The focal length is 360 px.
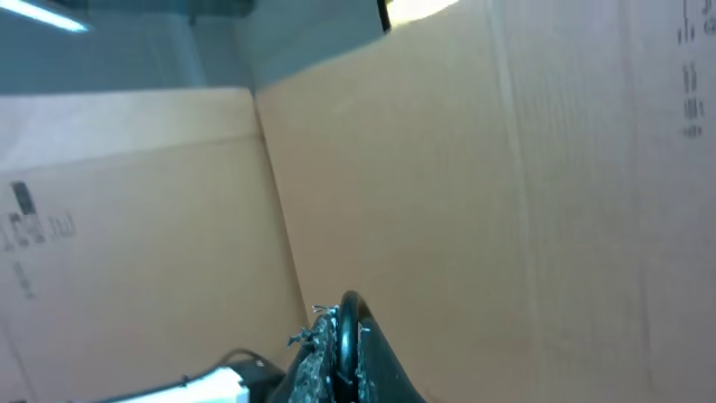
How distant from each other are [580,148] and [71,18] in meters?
3.886

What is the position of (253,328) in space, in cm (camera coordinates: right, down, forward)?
(-29.8, 37.7, 106.2)

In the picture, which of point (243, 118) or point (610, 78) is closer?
point (610, 78)

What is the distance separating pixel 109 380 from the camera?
31.73 inches

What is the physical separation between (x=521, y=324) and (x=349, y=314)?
586 mm

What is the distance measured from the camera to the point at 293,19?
116.95 inches

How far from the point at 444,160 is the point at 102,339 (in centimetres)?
83.6

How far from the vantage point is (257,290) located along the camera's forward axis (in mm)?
1075

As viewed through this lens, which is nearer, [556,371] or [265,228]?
[556,371]

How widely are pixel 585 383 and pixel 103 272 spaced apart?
97.0 centimetres

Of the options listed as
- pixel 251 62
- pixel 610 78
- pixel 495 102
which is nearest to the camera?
pixel 610 78

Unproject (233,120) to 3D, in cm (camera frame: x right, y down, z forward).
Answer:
(-36.4, -23.8, 108.3)

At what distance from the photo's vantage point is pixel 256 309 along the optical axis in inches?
42.15

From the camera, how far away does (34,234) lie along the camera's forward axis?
755 millimetres

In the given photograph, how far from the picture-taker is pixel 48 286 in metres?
0.757

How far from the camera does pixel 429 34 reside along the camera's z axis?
21.76 inches

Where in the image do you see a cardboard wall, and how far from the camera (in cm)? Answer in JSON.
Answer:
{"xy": [470, 168], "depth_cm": 56.6}

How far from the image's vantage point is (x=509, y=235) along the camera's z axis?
0.551 metres
